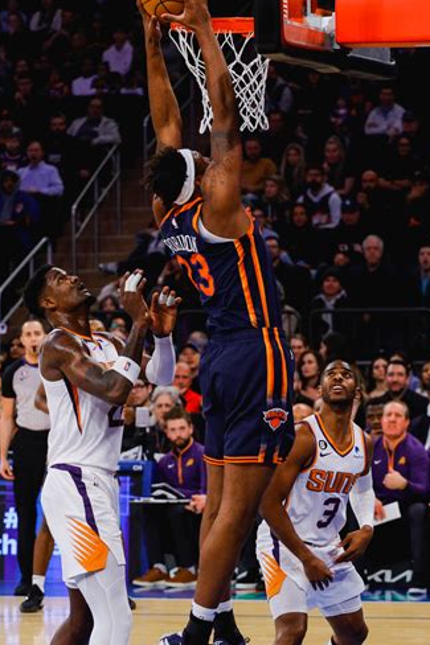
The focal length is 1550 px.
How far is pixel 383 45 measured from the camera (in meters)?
7.94

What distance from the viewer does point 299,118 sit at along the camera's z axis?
18841mm

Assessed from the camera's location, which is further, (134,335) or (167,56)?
(167,56)

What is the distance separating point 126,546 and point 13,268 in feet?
22.0

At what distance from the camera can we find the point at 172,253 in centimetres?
687

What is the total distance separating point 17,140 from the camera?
781 inches

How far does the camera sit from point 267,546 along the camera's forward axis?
759 centimetres

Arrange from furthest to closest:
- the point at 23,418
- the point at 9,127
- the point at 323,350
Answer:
the point at 9,127
the point at 323,350
the point at 23,418

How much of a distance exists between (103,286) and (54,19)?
15.2 ft

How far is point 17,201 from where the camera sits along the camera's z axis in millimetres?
19231

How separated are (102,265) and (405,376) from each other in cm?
594

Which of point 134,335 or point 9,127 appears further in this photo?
point 9,127

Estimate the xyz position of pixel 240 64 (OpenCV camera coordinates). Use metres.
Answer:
(0.13, -1.34, 8.07)

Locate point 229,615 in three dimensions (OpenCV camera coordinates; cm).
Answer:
(6, 131, 689)

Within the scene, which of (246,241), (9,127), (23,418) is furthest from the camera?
(9,127)

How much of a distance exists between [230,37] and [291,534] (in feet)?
8.52

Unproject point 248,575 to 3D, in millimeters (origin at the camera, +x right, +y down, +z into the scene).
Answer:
(285, 2181, 13308)

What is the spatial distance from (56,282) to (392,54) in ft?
8.80

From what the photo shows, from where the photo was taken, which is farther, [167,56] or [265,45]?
[167,56]

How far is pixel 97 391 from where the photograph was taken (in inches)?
269

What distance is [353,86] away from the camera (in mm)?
18733

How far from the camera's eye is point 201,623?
654 cm

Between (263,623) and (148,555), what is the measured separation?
7.84 ft
